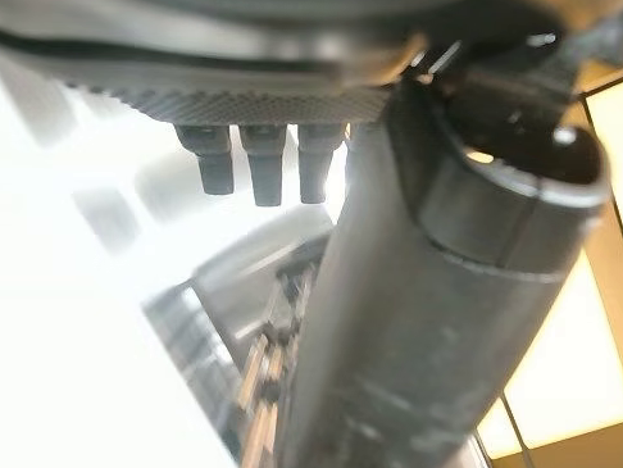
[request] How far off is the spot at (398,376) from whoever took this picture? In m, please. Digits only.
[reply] 0.061
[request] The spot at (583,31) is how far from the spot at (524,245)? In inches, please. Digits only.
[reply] 1.2
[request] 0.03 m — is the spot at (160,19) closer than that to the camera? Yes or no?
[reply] No.
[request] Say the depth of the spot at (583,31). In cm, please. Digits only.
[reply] 5.0
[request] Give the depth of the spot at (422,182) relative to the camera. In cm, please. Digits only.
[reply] 4.8
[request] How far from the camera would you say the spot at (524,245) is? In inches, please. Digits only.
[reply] 1.8
